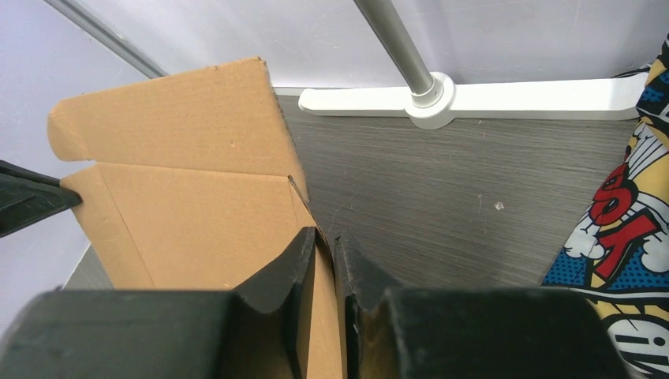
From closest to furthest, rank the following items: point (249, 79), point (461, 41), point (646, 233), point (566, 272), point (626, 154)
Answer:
point (249, 79) → point (646, 233) → point (566, 272) → point (626, 154) → point (461, 41)

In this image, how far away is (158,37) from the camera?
2.070 ft

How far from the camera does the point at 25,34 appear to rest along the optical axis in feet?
2.023

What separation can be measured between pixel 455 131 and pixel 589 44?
129 mm

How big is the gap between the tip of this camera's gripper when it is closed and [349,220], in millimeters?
236

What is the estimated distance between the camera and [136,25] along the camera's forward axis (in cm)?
62.3

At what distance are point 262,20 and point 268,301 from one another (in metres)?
0.450

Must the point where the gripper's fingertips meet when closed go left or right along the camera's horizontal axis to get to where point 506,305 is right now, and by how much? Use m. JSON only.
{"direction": "right", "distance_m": 0.020}

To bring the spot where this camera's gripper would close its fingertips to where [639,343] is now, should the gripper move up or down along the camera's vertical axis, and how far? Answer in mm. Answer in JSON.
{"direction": "down", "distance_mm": 74}

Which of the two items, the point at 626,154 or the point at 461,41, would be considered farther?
the point at 461,41

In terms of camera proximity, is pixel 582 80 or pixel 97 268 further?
pixel 97 268

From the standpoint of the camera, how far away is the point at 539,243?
0.276 m

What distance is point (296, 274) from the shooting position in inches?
3.64

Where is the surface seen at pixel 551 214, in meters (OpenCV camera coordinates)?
(0.183, 0.017, 0.280)

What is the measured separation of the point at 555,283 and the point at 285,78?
1.533 feet

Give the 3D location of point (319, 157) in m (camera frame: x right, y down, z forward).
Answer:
(-0.015, -0.048, 0.451)

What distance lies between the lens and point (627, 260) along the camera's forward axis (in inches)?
8.82

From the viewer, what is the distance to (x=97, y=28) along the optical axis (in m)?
0.675

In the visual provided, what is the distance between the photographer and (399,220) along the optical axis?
35.1 centimetres

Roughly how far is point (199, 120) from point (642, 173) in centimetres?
28.8

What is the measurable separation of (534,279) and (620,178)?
0.097 metres

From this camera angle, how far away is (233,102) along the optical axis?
0.481 feet

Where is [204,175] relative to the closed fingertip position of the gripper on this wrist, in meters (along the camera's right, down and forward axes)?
(-0.061, -0.027, 0.024)

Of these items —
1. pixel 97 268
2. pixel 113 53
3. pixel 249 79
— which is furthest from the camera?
pixel 113 53

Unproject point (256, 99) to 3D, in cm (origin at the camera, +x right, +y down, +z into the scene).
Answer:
(-3.1, -3.9, 14.2)

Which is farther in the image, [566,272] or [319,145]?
[319,145]

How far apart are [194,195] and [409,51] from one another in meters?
0.220
